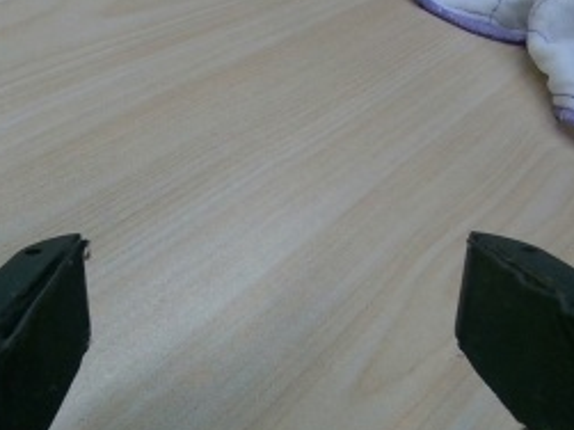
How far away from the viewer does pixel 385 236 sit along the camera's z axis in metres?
0.17

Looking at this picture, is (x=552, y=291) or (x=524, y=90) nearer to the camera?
(x=552, y=291)

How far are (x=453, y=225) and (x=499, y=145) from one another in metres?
0.06

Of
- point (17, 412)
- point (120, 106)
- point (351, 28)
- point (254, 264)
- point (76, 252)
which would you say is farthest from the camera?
point (351, 28)

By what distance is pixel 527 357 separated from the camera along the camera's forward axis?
0.263 feet

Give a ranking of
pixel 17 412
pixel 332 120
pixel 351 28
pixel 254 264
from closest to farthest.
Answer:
pixel 17 412 < pixel 254 264 < pixel 332 120 < pixel 351 28

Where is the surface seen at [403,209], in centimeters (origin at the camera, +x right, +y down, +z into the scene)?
(4.1, -0.2, 18.3)

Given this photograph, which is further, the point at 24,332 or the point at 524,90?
the point at 524,90

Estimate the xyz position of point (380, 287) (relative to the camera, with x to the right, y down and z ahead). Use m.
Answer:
(0.029, 0.023, 0.160)

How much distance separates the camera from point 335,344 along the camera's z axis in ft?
0.47

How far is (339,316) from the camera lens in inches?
5.88

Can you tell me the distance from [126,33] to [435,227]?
145mm

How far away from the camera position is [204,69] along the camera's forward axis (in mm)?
202

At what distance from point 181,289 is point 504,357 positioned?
8.5 centimetres

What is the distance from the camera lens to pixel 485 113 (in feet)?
0.77

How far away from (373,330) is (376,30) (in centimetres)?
16.3

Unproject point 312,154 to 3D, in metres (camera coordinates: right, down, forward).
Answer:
(0.009, -0.023, 0.188)

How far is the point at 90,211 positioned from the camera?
147mm

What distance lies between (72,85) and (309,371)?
131 mm

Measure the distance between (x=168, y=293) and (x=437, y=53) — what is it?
0.19m

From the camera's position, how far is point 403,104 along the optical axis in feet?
0.73

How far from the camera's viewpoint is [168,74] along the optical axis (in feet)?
0.64

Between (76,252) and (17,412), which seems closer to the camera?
(17,412)
